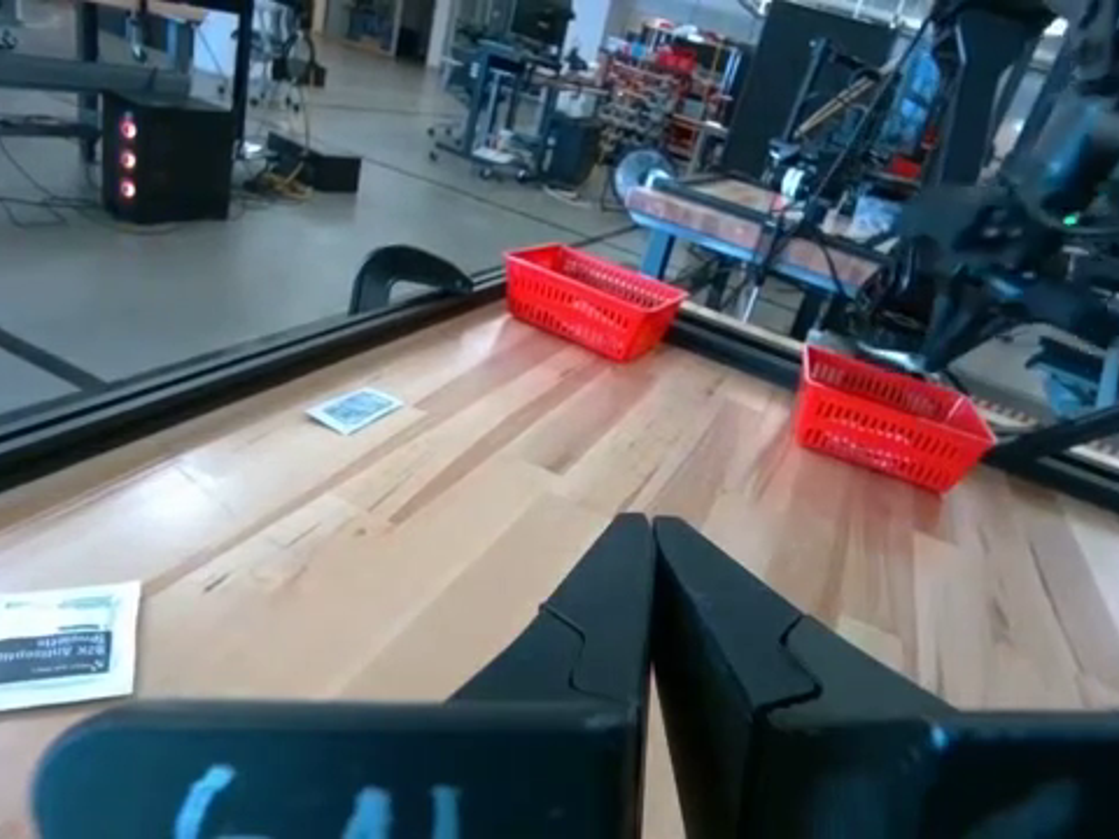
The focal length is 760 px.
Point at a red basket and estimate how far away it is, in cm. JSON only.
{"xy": [894, 422], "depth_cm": 58.1}
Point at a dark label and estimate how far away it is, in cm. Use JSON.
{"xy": [68, 653], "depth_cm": 26.7}
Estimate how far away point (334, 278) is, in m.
3.210
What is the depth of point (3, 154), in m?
3.601
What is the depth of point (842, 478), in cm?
58.3
